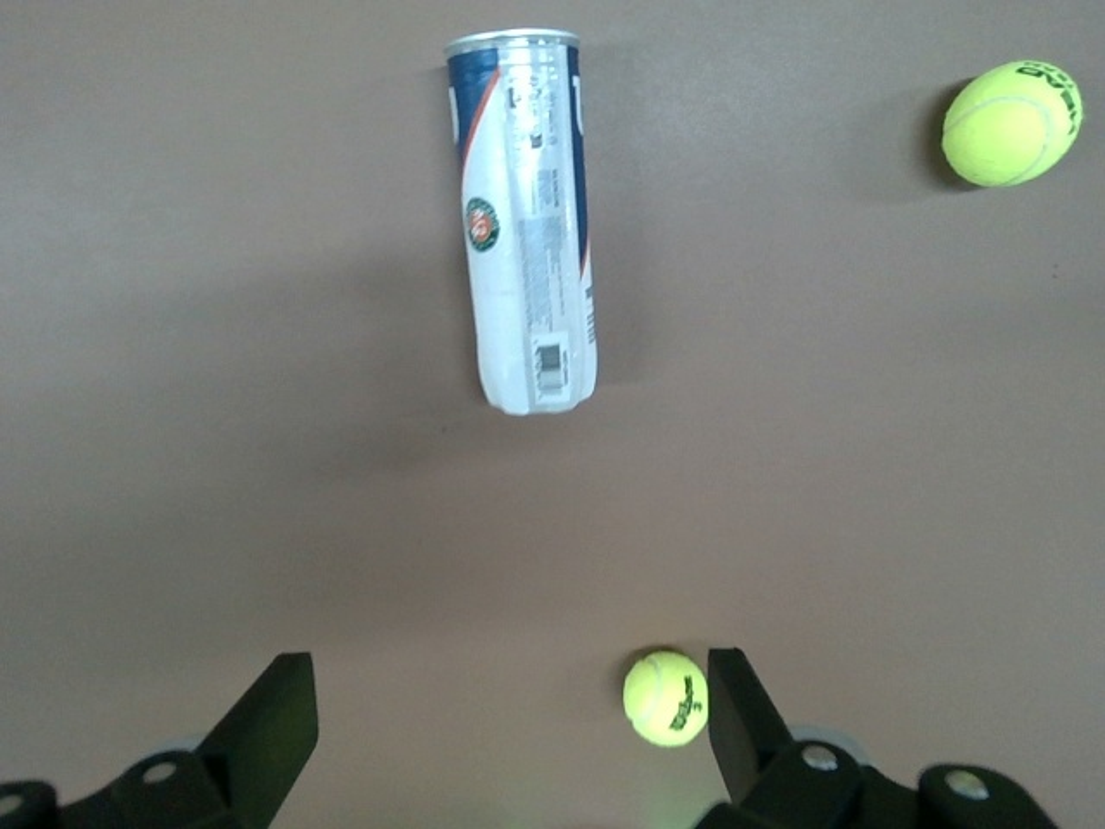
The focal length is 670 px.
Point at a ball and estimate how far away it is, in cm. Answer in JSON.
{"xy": [1014, 120], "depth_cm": 36.2}
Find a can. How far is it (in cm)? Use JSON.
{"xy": [515, 102], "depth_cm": 35.0}
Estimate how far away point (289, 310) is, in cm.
45.3
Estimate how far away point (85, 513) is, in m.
0.51
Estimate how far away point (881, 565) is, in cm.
51.8
